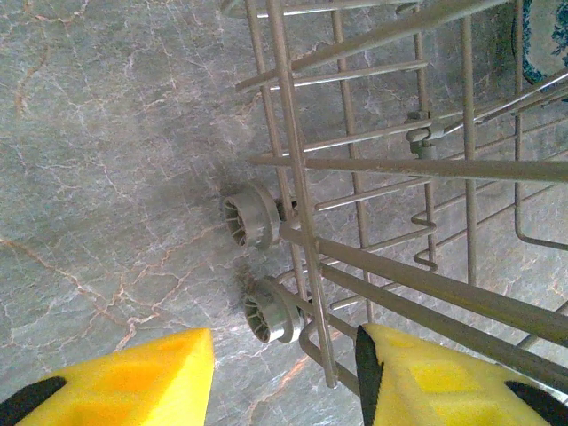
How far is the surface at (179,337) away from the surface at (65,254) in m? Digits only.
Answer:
0.10
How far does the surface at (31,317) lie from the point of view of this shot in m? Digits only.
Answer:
0.15
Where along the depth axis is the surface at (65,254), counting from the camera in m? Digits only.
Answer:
0.15
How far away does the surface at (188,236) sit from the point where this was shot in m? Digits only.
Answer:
0.18
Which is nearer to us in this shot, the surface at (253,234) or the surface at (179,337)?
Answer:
surface at (179,337)
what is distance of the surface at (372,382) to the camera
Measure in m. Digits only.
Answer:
0.08
